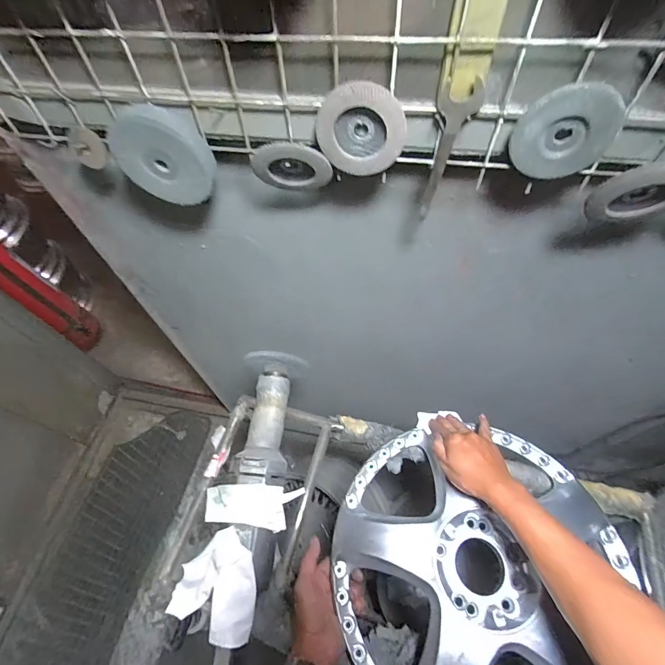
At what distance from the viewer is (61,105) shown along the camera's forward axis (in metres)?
0.42

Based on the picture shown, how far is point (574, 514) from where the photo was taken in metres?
0.55

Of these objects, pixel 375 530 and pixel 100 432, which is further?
pixel 100 432

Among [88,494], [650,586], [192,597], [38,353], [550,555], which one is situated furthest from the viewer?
[88,494]

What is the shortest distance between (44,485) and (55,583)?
0.29 meters

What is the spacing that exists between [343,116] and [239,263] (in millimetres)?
364

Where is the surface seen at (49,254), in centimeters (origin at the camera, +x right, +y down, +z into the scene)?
(-111.8, -30.8, 140.5)

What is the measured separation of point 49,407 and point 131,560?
1.827 feet

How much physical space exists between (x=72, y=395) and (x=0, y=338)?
30.9cm

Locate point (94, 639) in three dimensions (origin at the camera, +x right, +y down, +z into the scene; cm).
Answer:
(-68.0, 88.0, 101.8)

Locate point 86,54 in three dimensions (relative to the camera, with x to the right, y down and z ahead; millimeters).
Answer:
(-254, -286, 367)

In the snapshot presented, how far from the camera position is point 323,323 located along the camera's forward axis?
2.573 ft

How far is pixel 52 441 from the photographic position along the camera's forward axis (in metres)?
1.18

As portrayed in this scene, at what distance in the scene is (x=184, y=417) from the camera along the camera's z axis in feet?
4.46

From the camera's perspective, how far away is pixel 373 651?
0.47m

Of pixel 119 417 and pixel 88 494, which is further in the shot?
pixel 119 417

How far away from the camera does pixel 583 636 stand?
1.139 feet

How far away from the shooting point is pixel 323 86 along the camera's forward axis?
35.6 centimetres

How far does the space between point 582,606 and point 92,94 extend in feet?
2.45

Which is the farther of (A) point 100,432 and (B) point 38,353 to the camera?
(A) point 100,432

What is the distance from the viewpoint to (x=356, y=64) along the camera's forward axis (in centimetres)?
34.3

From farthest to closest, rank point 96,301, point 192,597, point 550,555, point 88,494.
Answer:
point 96,301 > point 88,494 > point 192,597 > point 550,555

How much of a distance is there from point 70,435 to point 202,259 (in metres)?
1.00
